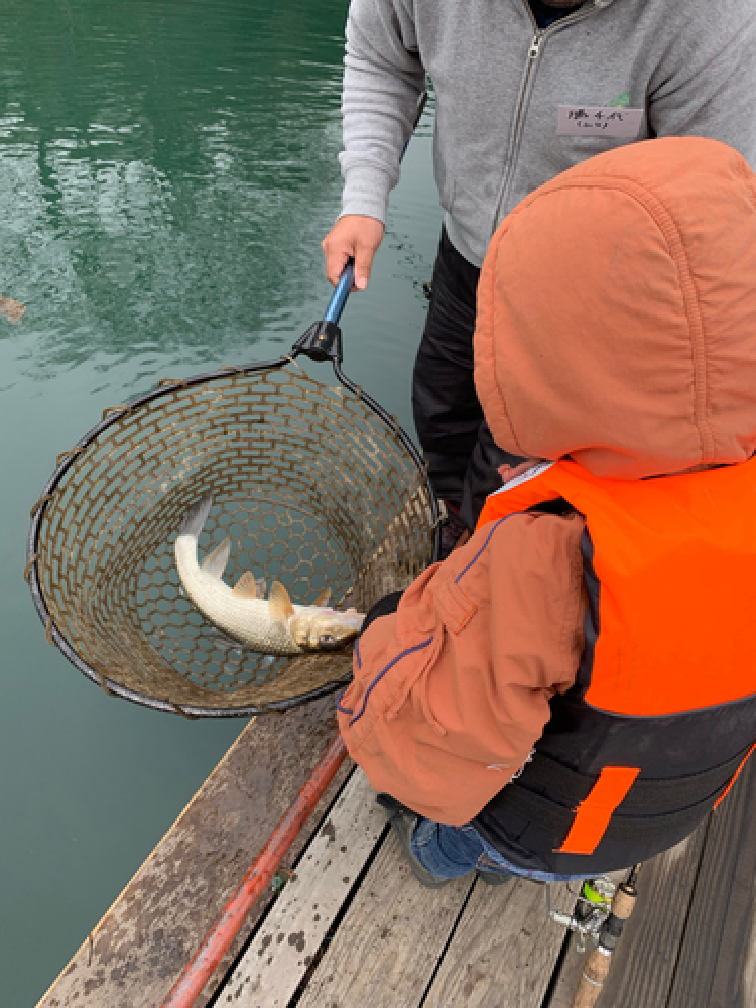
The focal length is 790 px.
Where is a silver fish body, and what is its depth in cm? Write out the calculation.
Pixel: (248, 603)
Edges: (176, 551), (331, 650)
Size in the image = √((331 - 176)² + (650 - 551)²) = 184 px
True size ≈ 30.0 cm
Distance from the camera = focal length · true size / size in the image = 790 · 30.0 / 184 = 128.8 cm
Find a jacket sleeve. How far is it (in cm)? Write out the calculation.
Pixel: (468, 666)
Edges: (392, 795), (561, 517)
Size in the image = √((561 - 392)² + (795 - 517)²) = 325 px
True size ≈ 28.5 cm
Distance from the camera = focal length · true size / size in the image = 790 · 28.5 / 325 = 69.3 cm
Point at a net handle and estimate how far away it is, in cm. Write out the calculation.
Pixel: (349, 267)
Edges: (329, 321), (426, 91)
Size in the image = √((426 - 329)² + (321 - 91)²) = 250 px
True size ≈ 33.9 cm
Distance from the camera = focal length · true size / size in the image = 790 · 33.9 / 250 = 107.1 cm
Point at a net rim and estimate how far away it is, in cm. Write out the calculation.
Pixel: (121, 416)
Edges: (65, 654), (359, 388)
Size in the image = √((359 - 65)² + (654 - 388)²) = 396 px
True size ≈ 52.7 cm
Distance from the camera = focal length · true size / size in the image = 790 · 52.7 / 396 = 105.1 cm
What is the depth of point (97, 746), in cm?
135.0
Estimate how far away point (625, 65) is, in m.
0.901
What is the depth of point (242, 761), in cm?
111.0
